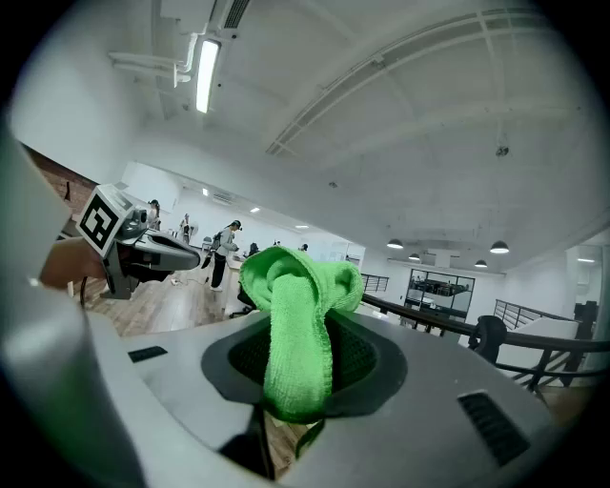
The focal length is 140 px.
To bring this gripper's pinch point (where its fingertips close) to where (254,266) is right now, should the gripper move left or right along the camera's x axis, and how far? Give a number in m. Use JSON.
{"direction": "left", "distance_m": 0.037}

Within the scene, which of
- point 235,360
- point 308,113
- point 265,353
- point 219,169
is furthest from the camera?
point 219,169

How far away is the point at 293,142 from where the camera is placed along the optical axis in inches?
110.62

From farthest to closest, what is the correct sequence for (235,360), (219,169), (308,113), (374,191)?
(374,191)
(219,169)
(308,113)
(235,360)

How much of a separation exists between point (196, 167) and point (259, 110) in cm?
170.4

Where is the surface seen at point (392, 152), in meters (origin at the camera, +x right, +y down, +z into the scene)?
(1.687, -1.746, 2.329)

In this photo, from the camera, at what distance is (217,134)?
2488 millimetres

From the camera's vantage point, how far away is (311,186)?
3.643 metres

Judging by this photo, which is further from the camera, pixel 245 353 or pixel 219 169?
pixel 219 169

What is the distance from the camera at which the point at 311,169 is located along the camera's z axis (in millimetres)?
3526

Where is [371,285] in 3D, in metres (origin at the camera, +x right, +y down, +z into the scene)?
(2.893, 1.996, 5.970)

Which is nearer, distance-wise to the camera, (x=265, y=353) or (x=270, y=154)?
(x=265, y=353)

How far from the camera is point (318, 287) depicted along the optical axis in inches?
3.85

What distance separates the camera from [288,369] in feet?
0.237

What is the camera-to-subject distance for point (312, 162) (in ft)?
10.676

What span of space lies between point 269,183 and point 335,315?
3.522 meters

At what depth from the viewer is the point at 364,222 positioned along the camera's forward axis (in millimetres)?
4681

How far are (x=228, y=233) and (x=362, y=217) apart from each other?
3.974 m

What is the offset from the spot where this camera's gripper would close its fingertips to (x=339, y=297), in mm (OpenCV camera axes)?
(33, -8, 0)

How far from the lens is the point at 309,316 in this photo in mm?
90

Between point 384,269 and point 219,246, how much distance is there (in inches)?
262.60

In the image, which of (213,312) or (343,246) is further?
(343,246)

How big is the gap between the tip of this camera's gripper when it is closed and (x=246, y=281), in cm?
4.8

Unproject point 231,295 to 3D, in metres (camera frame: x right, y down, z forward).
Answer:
(-1.372, 1.008, 2.368)

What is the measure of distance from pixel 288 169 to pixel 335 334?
373.8 cm

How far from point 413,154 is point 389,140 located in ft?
1.873

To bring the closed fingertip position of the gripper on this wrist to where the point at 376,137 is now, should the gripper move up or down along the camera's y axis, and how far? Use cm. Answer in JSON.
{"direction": "up", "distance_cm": 196.5}
